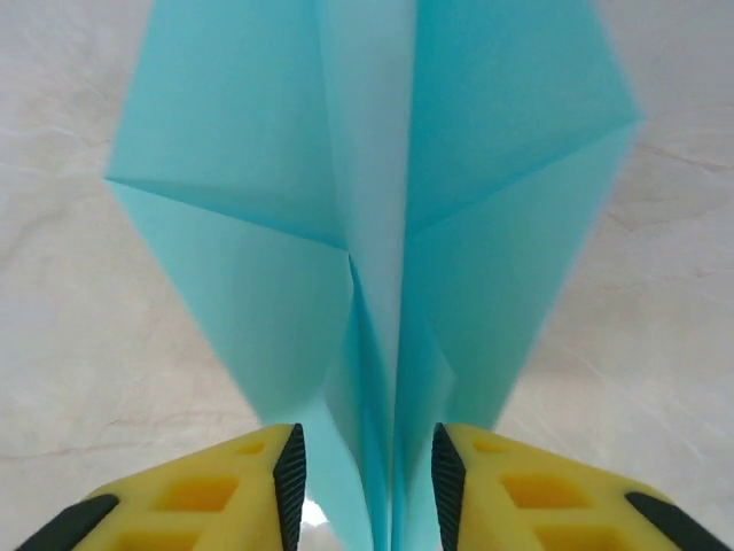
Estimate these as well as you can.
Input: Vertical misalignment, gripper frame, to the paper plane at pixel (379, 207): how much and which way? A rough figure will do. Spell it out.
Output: Up by four centimetres
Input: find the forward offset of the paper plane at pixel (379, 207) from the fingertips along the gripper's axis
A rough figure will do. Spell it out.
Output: Three centimetres
